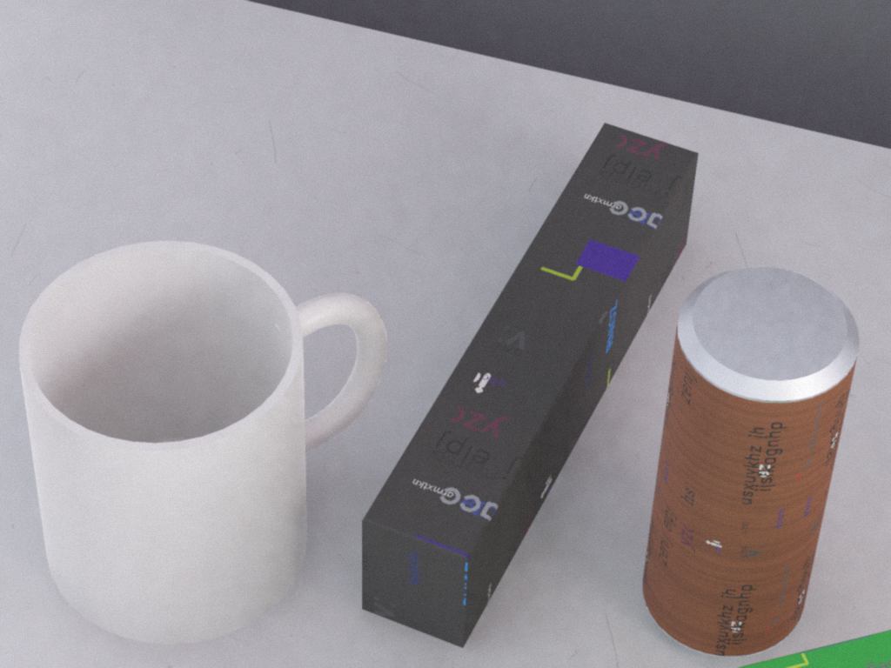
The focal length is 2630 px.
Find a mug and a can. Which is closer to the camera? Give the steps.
Mug: pixel (177, 379), depth ≈ 87.7 cm
Can: pixel (746, 457), depth ≈ 77.0 cm
Depths: 77.0 < 87.7
Closer: can
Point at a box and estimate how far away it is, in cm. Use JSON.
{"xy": [526, 387], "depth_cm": 86.0}
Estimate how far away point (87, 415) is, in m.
0.870
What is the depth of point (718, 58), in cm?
106.3
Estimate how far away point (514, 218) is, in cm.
98.0
